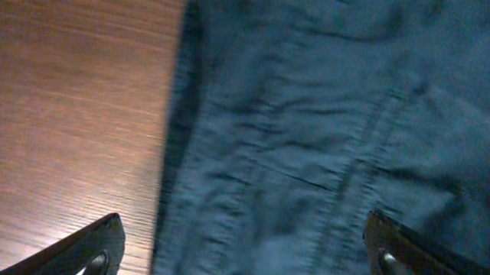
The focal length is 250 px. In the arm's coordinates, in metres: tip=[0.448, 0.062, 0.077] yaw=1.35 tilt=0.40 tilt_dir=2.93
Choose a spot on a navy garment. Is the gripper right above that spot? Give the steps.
Navy garment: at (329, 129)
Where the gripper would land: (244, 180)
Offset right in the image ≈ 0.058 m
Offset up in the image ≈ 0.037 m
Image right, in the arm's axes = (cos(yaw), sin(yaw)) = (cos(1.35), sin(1.35)) = (0.219, 0.976)
Image up, in the arm's axes = (-sin(yaw), cos(yaw)) = (-0.976, 0.219)
Move = offset right * image right + offset up * image up = 0.058 * (0.219, 0.976) + 0.037 * (-0.976, 0.219) = (-0.023, 0.065) m
Target = tip + move = (0.448, 0.062) + (-0.023, 0.065) = (0.425, 0.127) m
Distance to move = sqrt((-0.023)^2 + 0.065^2) = 0.069 m
Lined up (within 0.02 m)? 0.069 >= 0.02, so no
